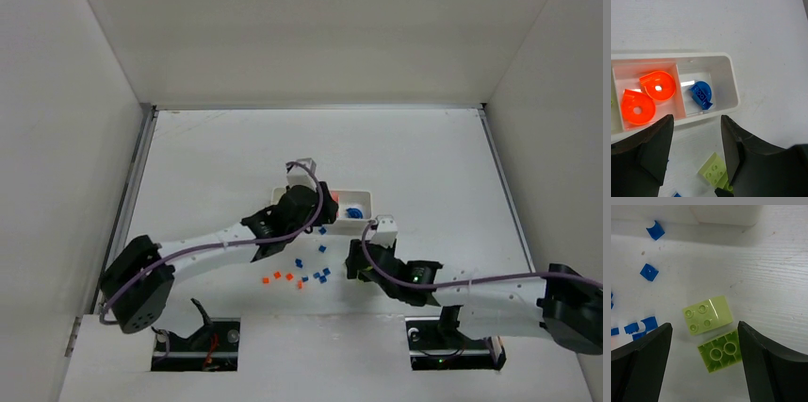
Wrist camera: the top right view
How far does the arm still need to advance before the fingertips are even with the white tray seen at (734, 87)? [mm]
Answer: 105 mm
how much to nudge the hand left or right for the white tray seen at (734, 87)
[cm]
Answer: 5.4 cm right
